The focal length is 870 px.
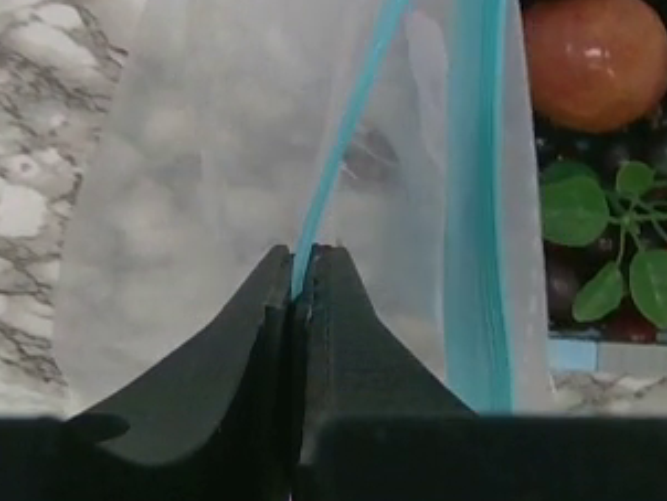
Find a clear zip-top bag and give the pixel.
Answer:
(261,58)

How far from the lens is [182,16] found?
0.361m

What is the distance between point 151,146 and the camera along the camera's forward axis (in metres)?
0.360

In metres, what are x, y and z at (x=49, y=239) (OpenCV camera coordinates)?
(-0.114, -0.005, 0.351)

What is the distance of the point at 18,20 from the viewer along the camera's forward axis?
34.4 centimetres

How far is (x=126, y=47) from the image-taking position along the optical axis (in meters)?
0.356

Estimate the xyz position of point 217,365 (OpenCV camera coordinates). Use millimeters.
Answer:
(-12, 12, 93)

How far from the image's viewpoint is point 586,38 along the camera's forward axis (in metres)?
0.317

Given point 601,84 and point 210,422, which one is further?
point 601,84

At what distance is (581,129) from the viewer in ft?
1.092

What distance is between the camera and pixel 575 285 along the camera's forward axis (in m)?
0.331

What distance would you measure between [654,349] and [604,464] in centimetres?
31.6

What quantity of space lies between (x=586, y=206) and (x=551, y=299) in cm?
3.8

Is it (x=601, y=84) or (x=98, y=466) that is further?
(x=601, y=84)

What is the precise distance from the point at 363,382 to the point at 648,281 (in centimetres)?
27.2

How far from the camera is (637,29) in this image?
320 millimetres

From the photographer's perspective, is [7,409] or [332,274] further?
[7,409]

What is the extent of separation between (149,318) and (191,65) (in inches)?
4.23
